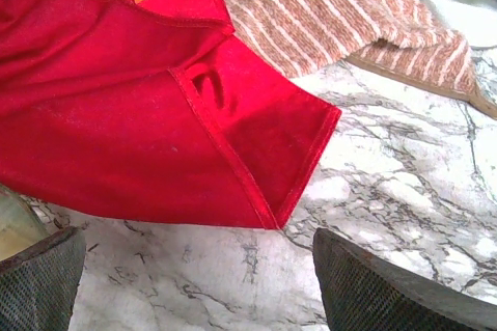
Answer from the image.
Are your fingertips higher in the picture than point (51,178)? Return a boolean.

False

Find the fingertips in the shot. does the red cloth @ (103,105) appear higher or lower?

Higher

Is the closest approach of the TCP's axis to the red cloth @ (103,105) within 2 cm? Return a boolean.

False

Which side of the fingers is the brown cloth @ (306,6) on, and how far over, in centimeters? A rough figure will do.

9 cm right

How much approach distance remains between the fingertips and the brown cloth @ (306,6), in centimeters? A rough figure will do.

Roughly 22 cm

